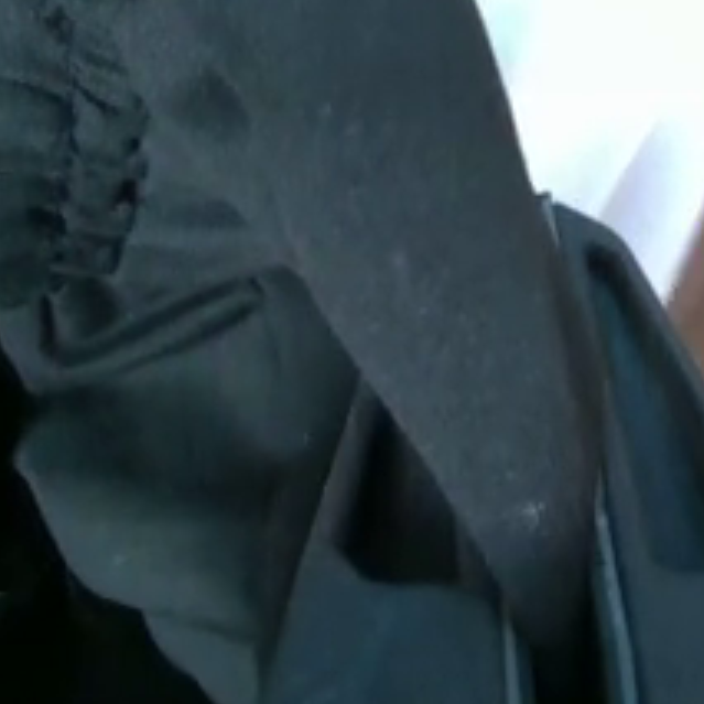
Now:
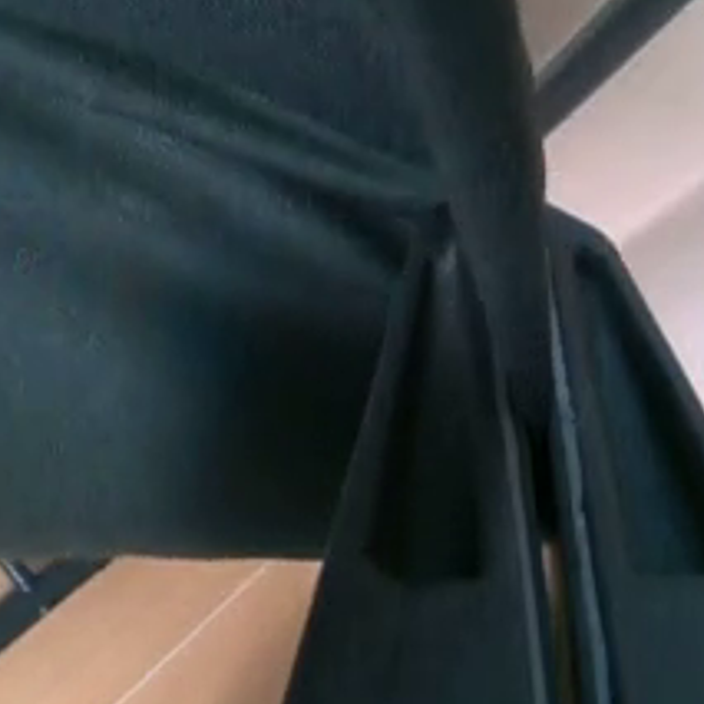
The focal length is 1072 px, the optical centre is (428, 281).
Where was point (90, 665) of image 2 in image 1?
out of view
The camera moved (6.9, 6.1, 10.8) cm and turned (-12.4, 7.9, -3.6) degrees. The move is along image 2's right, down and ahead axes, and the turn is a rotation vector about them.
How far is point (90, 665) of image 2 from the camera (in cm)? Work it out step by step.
In image 1: out of view, so can't triangulate
Depth by eye ≈ 104.5 cm
